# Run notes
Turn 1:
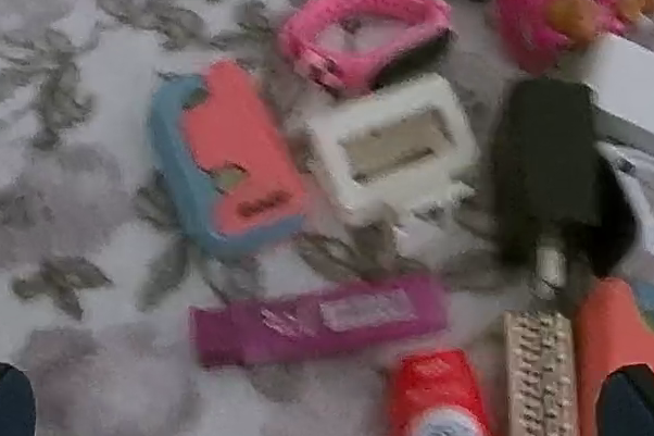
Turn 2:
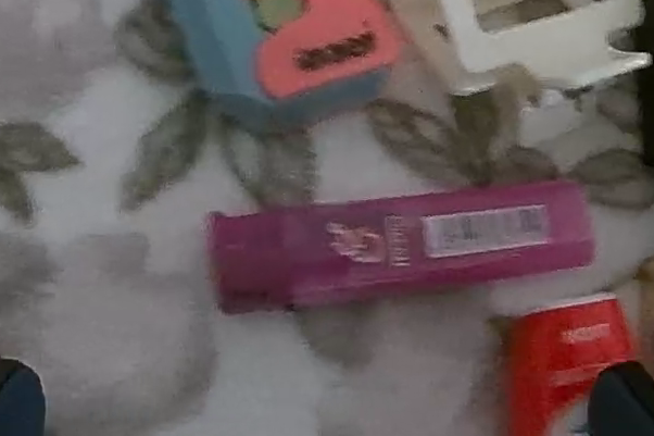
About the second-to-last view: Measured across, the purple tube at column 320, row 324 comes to 2.2 centimetres.
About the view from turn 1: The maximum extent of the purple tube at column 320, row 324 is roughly 8.1 centimetres.
